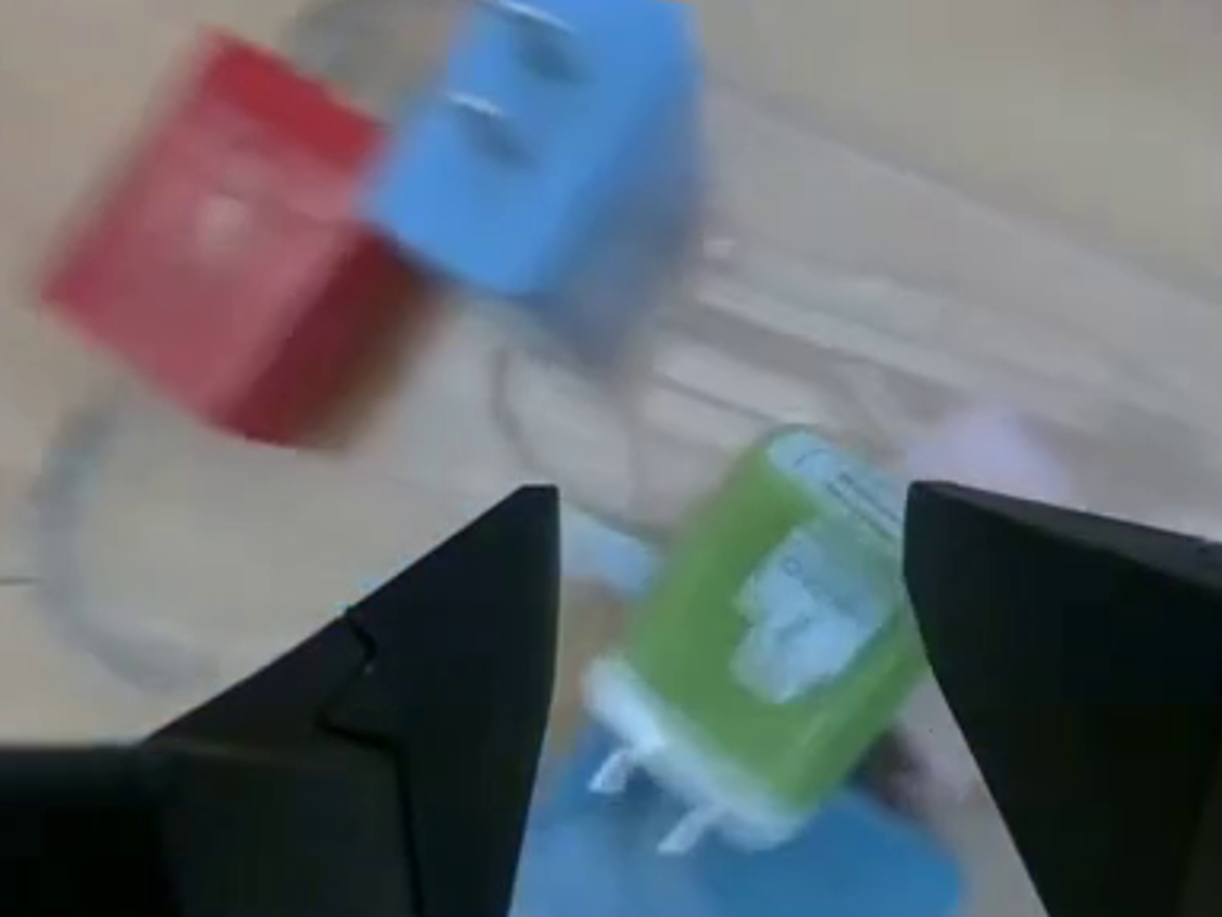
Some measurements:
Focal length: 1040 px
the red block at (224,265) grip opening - 49 millimeters
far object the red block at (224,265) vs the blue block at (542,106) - the red block
